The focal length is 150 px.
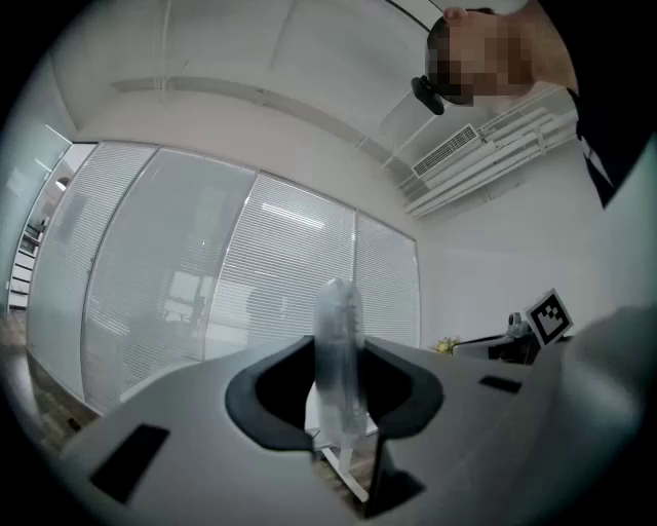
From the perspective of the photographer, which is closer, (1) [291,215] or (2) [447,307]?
(1) [291,215]

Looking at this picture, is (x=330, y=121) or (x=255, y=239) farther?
(x=330, y=121)

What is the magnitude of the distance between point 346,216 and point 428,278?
1.40 metres

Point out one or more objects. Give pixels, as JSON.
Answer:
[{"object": "marker cube", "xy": [550, 316]}]

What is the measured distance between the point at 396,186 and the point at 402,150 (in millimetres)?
518

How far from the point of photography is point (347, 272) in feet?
4.31

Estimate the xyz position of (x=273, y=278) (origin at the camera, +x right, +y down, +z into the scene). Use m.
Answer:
(-0.377, 0.104, 1.012)

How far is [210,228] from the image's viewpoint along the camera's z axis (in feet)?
2.84

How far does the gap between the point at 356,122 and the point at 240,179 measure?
55.74 inches

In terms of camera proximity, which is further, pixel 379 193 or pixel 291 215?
pixel 379 193

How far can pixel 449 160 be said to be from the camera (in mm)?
1282

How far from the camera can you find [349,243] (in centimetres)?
139.5

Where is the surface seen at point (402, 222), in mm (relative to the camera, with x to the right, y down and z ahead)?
(961, -539, 1872)

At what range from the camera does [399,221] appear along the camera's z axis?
1848 millimetres

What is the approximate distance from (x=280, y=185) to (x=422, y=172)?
153.9 cm

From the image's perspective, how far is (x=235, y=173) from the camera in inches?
39.98

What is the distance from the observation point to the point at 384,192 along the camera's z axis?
1.83 m

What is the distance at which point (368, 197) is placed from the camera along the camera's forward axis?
5.424ft
